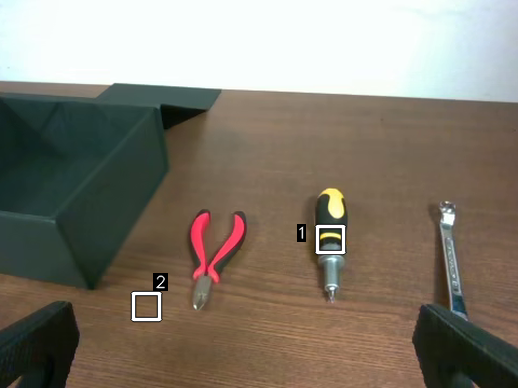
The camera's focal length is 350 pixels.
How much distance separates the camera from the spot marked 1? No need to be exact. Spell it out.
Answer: Thirty centimetres.
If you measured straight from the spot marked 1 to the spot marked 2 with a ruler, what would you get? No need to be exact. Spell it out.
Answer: Sixteen centimetres.
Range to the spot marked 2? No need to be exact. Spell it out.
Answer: Twenty-seven centimetres.
